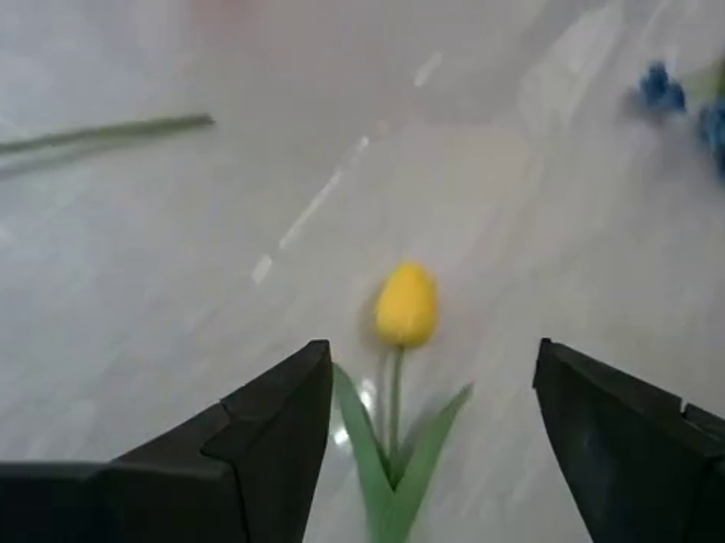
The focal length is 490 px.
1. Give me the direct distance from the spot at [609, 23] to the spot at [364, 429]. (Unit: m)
~0.409 meters
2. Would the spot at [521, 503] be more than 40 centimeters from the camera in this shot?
no
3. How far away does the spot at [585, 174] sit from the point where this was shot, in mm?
~367 millimeters
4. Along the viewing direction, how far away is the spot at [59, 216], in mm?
~266 millimeters
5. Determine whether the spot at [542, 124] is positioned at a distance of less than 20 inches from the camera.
yes
